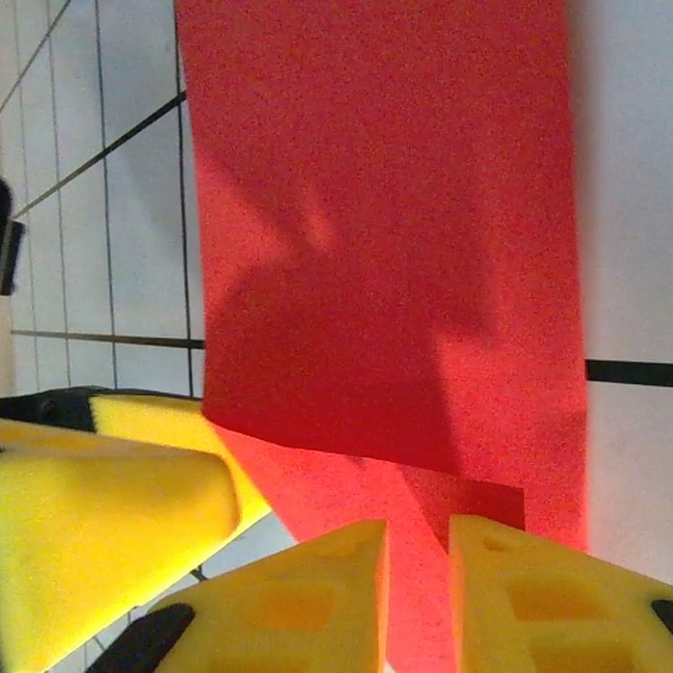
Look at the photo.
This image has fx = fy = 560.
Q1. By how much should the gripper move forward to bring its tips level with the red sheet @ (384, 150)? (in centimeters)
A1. 6.4

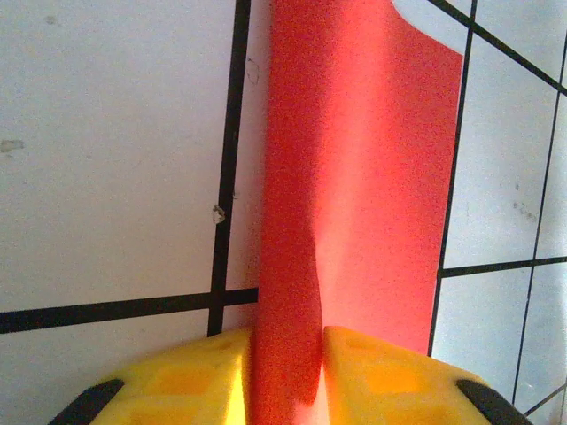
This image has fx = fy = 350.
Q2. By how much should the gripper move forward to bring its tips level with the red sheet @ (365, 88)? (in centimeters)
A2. 4.1

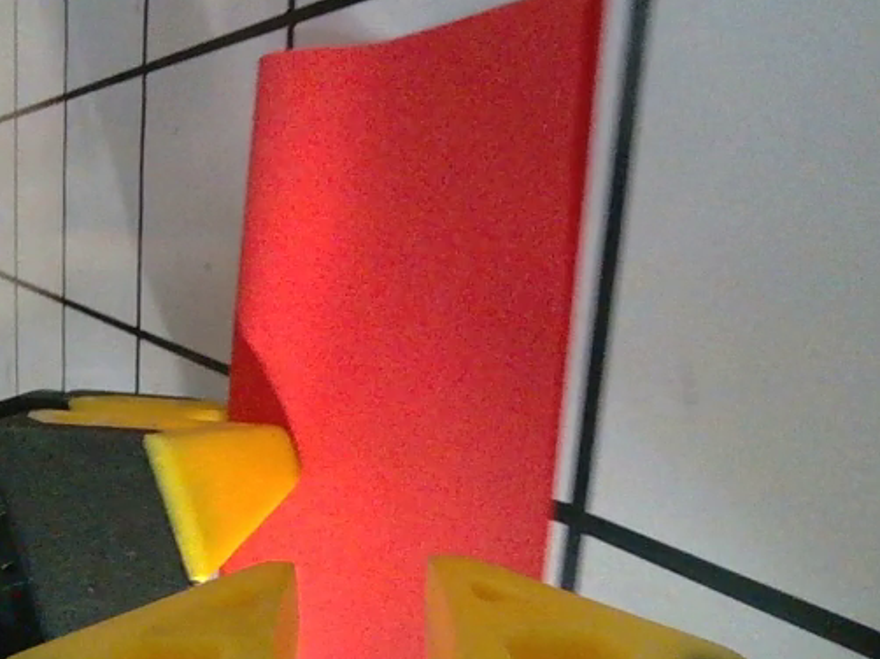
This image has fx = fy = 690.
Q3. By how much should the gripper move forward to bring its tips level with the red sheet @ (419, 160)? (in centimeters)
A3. 7.9

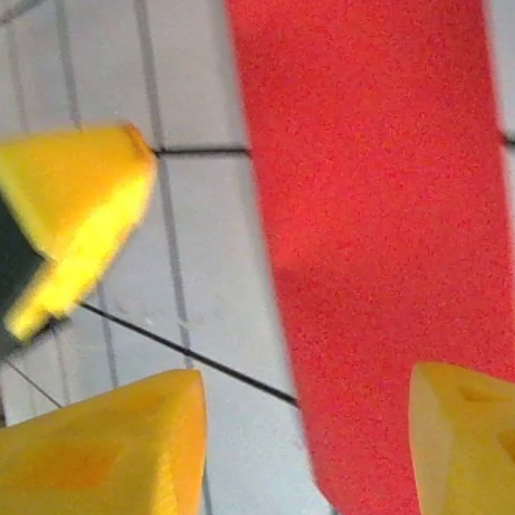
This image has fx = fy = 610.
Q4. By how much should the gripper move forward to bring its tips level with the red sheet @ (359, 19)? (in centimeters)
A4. 12.0

